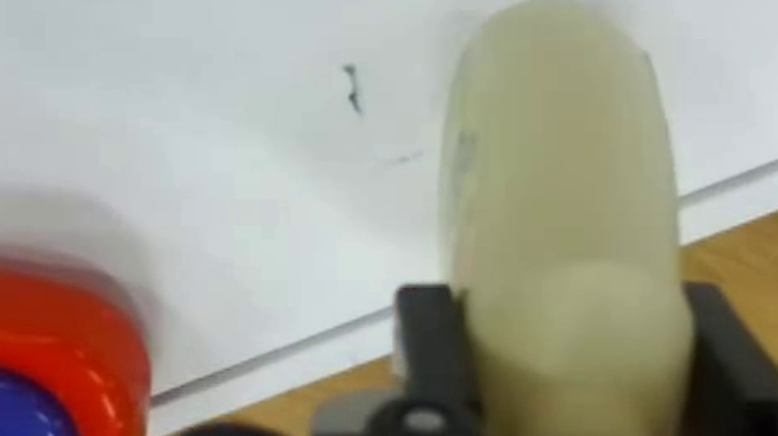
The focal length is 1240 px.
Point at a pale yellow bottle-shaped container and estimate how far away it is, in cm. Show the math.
Position in the image: (554, 167)
Opposite edges: (463, 306), (680, 280)
Apparent size = √((680 − 463)² + (306 − 280)²) = 219 px
Physical size ≈ 2.7 cm
Distance = focal length × physical size ÷ apparent size = 1240 × 2.7 ÷ 219 = 15.3 cm
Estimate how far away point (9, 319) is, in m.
0.236
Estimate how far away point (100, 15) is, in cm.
22.6
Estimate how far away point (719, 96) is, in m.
0.233
